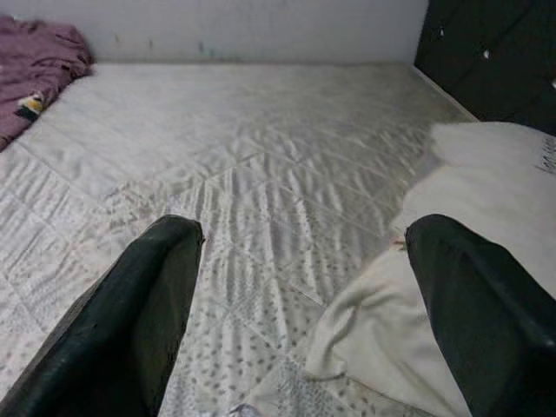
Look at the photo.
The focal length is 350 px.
Operator: quick q: the pillow located at (452, 261) under 10 centimetres from the cam? Write 1 for yes and 0 for no.
Robot: 1
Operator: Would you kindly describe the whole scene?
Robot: A pale mattress fills most of the view, with a plain light wall behind it and a dark, studded panel at the upper right. A crumpled purple cloth lies at the upper left, and a white pillow lies on the right. Two dark gripper fingers reach in from the bottom of the picture.
Operator: Tell me the distance from the camera to the spot at (499, 25). Round it. Spell it out.
Robot: ninety-four centimetres
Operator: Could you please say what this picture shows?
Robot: It shows a bed with a pale mattress, a white pillow on the right and a purple cloth on the left, seen between two dark gripper fingers.
Operator: Is the spot at (333, 213) nearer than 47 centimetres to the camera or not? Write 1 for yes and 0 for no.
Robot: 0
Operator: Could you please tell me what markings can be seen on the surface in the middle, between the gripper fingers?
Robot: It has small dark spots and a quilted pattern of crossing lines.
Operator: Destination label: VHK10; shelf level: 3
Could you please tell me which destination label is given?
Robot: VHK10
